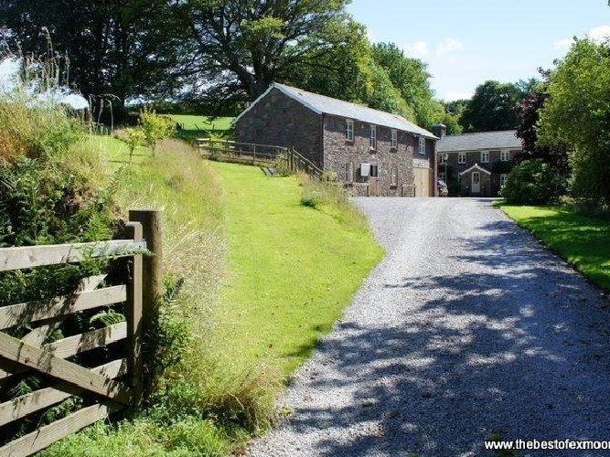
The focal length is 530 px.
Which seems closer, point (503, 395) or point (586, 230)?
point (503, 395)

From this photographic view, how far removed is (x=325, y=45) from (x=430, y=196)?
17.1m

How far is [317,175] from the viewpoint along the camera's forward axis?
33322 mm

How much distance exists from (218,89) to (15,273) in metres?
47.4

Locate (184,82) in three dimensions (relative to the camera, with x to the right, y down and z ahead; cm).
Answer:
(-1086, -1313, 4778)

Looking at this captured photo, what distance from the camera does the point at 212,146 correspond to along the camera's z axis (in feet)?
109

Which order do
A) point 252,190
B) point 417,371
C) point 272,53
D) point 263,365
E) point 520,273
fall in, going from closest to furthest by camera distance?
point 263,365 → point 417,371 → point 520,273 → point 252,190 → point 272,53

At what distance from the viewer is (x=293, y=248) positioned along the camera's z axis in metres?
14.4

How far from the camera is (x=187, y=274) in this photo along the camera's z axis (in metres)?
6.60

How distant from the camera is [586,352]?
26.2ft

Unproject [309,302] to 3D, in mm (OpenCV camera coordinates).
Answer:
(88, 1439, 10330)

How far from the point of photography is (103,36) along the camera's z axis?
1899 inches

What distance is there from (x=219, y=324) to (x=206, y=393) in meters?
1.22

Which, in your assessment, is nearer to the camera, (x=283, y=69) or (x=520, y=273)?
(x=520, y=273)

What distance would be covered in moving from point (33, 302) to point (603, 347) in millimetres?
7874

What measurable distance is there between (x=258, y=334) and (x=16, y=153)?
14.3 feet

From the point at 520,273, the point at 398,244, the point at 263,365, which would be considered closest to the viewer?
the point at 263,365

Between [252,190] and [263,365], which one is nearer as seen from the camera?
[263,365]

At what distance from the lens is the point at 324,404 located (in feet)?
20.9

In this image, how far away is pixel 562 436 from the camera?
18.3ft

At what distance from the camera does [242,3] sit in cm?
4329

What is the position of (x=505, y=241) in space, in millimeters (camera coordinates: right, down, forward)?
(6477, 427, 17345)

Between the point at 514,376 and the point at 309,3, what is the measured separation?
4302cm
